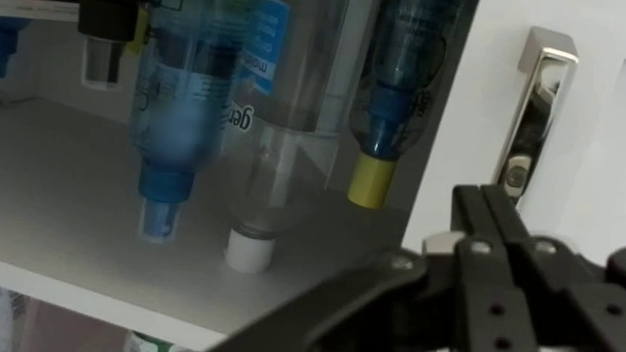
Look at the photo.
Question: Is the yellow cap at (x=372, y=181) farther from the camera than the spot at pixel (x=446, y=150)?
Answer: yes

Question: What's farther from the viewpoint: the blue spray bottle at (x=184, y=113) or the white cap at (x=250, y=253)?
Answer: the white cap

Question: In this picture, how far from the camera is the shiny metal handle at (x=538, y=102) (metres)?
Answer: 0.178 m

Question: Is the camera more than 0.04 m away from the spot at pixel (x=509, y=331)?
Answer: yes

